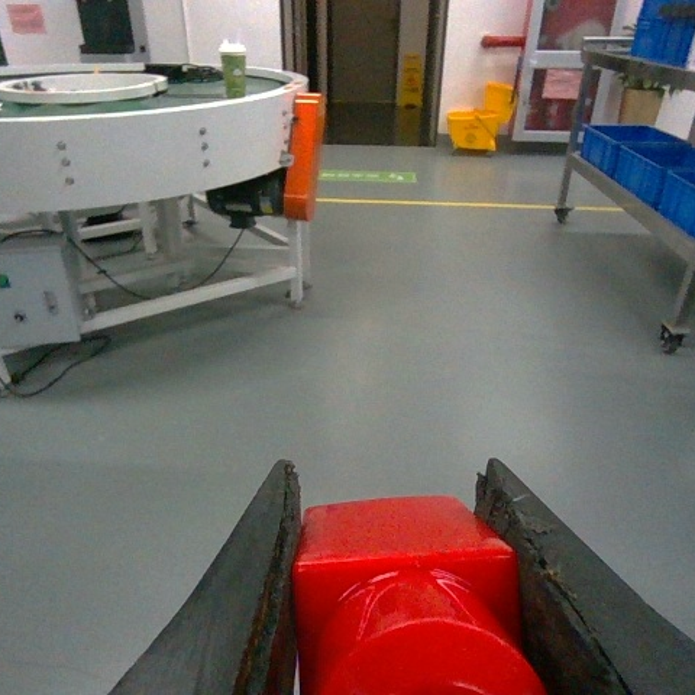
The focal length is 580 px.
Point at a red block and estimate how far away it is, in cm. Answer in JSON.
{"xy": [407, 585], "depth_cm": 7.4}
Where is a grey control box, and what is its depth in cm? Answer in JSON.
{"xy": [22, 275], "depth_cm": 171.7}
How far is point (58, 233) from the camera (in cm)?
179.4
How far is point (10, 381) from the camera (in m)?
1.956
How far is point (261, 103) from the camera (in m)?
1.821
